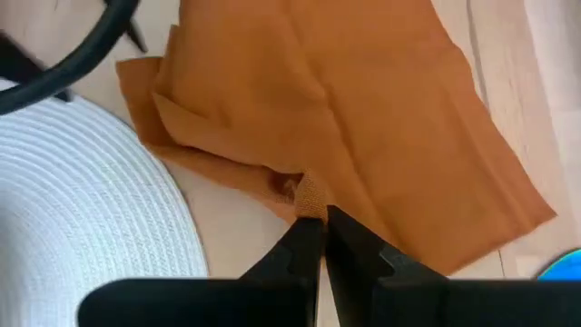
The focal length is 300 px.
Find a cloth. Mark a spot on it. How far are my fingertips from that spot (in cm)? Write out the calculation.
Where the fingertips would meet: at (320, 215), depth ~ 10.9 cm
Cloth: at (305, 98), depth ~ 20.1 cm
Ahead = object depth - fingertip depth = 20.1 - 10.9 = 9.2 cm
Right of the fingertips ~ -0.1 cm
Down from the fingertips ~ -6.4 cm
Straight-line distance = sqrt(ahead**2 + right**2 + down**2) = sqrt(9.2**2 + (-0.1)**2 + (-6.4)**2) = 11.2 cm
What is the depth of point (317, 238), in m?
0.077
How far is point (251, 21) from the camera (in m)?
0.208
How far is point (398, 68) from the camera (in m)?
0.212
